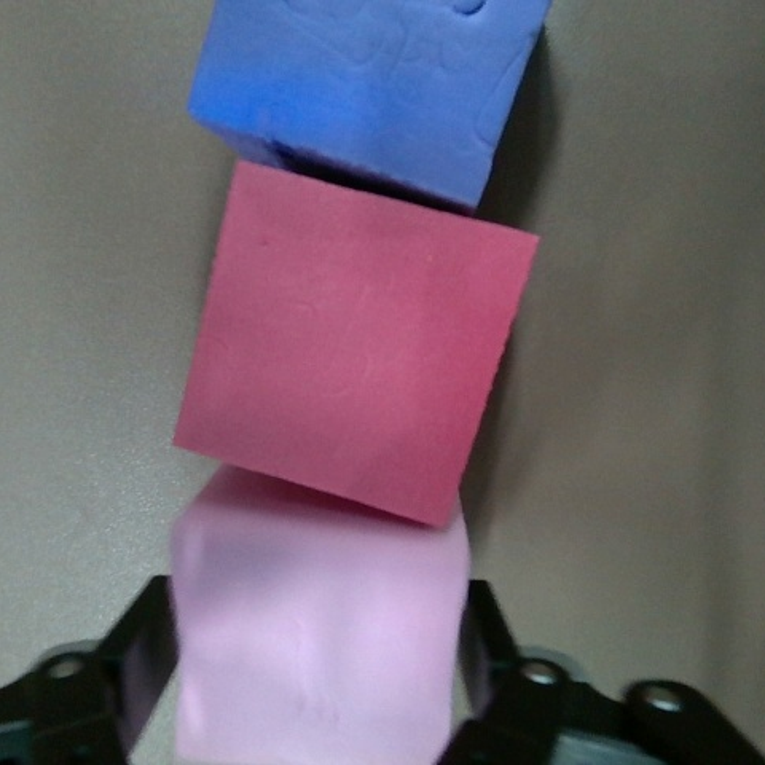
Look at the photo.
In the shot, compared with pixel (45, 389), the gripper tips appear lower.
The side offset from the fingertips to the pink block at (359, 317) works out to 1.0cm right.
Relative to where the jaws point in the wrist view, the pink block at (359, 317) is 8.0cm up.
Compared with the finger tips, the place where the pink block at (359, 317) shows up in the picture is higher.
